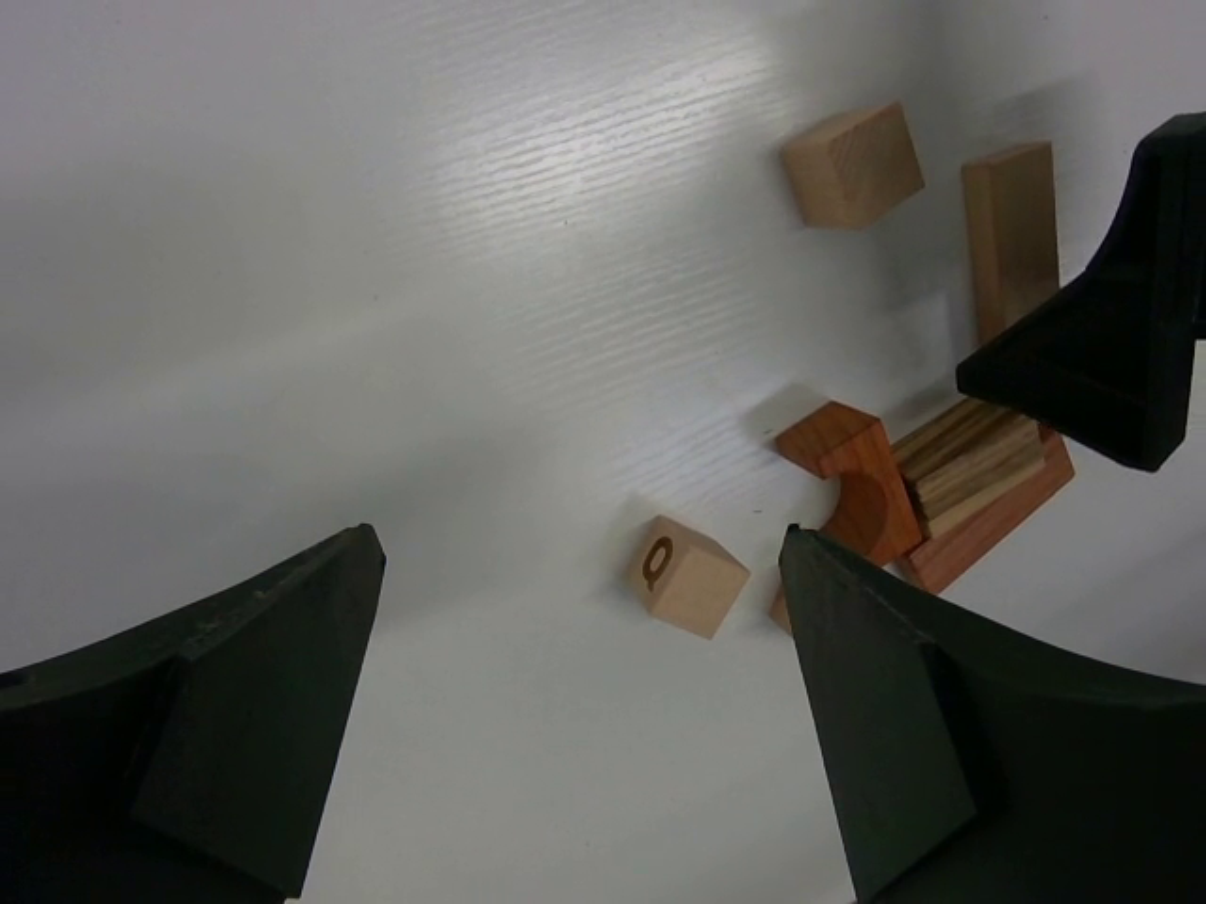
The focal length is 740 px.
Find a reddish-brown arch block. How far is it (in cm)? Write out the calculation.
Position in the image: (839, 441)
Edge pixels: (816, 412), (895, 557)
Apparent size = √((895 - 816)² + (557 - 412)²) = 165 px
True size ≈ 6.5 cm
Distance = focal length × true size / apparent size = 740 × 6.5 / 165 = 29.2 cm
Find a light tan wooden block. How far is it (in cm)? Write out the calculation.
Position in the image: (684, 575)
Edge pixels: (636, 554), (732, 602)
Apparent size = √((732 - 636)² + (602 - 554)²) = 107 px
True size ≈ 4.0 cm
Distance = focal length × true size / apparent size = 740 × 4.0 / 107 = 27.7 cm
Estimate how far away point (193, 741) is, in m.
0.083
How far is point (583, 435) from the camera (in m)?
0.263
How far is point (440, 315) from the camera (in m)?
0.235
